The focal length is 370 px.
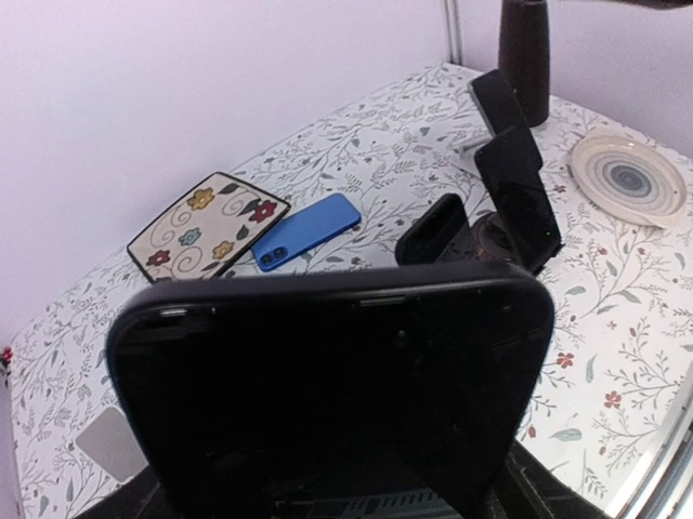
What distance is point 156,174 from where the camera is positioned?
55.3cm

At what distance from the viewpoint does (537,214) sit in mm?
344

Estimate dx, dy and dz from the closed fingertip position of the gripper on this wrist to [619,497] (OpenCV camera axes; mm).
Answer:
(230, 151, 106)

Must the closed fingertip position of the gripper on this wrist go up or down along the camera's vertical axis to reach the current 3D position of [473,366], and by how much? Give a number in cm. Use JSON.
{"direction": "up", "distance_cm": 3.4}

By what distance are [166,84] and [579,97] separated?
29.68 inches

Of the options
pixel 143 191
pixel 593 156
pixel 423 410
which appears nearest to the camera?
pixel 423 410

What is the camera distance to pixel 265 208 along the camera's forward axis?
518 mm

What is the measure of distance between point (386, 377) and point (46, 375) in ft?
1.988

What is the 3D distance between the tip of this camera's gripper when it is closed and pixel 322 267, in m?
0.347

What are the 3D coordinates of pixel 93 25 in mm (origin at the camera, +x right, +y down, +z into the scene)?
(-350, -321, 366)

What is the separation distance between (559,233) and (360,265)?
0.232 meters

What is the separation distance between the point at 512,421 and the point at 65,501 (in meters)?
0.499

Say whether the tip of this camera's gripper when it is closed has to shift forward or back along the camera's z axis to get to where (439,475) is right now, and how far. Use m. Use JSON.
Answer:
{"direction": "back", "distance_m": 0.029}

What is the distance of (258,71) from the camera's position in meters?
0.567

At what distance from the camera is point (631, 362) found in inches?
10.70

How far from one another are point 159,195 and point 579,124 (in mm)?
735

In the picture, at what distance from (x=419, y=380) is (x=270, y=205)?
1.587 feet

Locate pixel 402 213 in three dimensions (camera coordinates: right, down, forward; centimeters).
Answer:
(7.6, -5.3, 47.0)

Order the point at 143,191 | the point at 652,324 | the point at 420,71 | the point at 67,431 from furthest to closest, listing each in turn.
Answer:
1. the point at 420,71
2. the point at 143,191
3. the point at 67,431
4. the point at 652,324

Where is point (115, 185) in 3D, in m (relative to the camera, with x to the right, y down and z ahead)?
(-0.369, -0.112, 0.515)

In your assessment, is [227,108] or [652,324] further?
[227,108]

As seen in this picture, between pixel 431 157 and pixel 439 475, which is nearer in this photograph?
pixel 439 475

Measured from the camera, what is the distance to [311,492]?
62 millimetres

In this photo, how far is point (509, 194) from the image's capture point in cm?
32.7

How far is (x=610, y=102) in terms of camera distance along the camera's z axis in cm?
53.3

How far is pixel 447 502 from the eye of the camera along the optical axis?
0.069m

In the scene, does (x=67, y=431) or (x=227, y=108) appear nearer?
(x=67, y=431)
